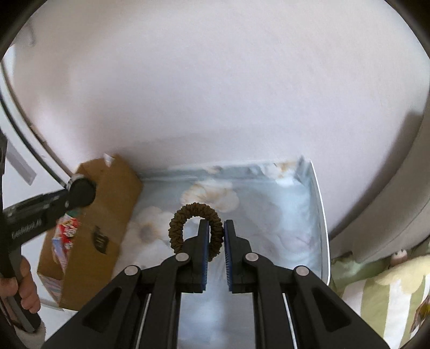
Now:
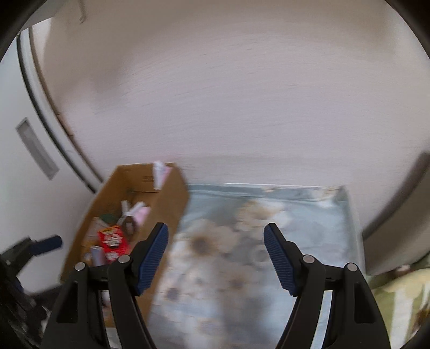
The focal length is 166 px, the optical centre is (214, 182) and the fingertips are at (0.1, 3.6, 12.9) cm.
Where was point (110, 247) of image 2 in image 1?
[67, 238]
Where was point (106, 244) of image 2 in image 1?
[65, 235]
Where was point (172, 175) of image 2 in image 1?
[115, 167]
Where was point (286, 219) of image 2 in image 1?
[234, 201]
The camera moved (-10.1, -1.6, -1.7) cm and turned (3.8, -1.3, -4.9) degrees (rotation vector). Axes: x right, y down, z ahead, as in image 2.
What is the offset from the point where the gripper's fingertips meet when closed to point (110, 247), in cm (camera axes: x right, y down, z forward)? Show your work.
In image 1: (67, 238)
Lens distortion: too large to triangulate
Estimated depth ≈ 23.4 cm
Right of the camera ≈ -18.5 cm
Down from the camera ≈ 11.4 cm
Offset = (right, down, depth) - fingertips = (-18.5, 11.4, 23.4) - (0.1, 3.6, 12.9) = (-18.6, 7.8, 10.5) cm
Would closing now pinch that exact spot? no
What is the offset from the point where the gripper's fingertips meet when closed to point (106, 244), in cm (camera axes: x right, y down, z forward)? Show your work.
In image 1: (65, 235)
Lens distortion: too large to triangulate
Estimated depth ≈ 23.4 cm
Right of the camera ≈ -19.2 cm
Down from the camera ≈ 11.0 cm
Offset = (right, down, depth) - fingertips = (-19.2, 11.0, 23.4) - (0.1, 3.6, 12.9) = (-19.3, 7.4, 10.5) cm
Would closing now pinch that exact spot? no
